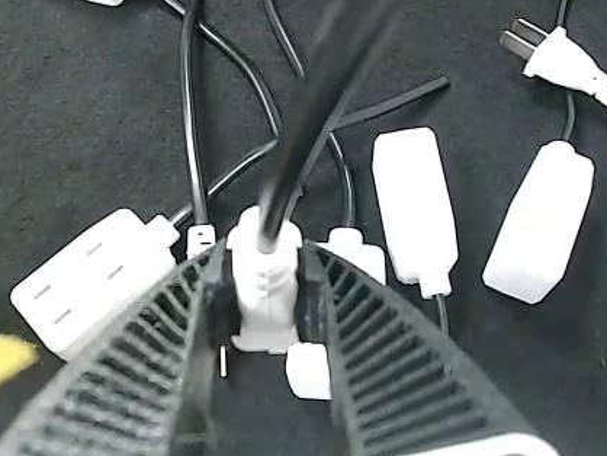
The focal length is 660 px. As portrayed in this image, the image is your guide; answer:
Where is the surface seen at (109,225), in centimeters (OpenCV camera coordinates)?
(-6.6, -0.1, 22.8)

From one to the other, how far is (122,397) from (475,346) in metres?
0.155

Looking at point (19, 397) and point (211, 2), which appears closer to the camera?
point (19, 397)

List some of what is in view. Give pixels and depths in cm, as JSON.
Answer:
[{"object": "white plug", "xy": [262, 298], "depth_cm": 12.5}]

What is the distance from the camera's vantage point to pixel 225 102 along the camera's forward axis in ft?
0.876

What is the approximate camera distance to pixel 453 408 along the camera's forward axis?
0.296ft

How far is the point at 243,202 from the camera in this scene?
0.817 feet

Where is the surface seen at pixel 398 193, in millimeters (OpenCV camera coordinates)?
(32, -11, 220)

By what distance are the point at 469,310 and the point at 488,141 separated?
67mm

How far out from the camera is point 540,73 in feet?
0.822

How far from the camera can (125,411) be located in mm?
90

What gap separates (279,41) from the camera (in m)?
0.275

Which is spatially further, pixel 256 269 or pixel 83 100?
pixel 83 100

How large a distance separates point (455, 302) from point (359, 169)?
61 mm

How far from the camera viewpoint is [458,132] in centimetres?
25.4

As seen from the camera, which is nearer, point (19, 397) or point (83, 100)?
point (19, 397)

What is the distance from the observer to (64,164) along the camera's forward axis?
26.1 centimetres
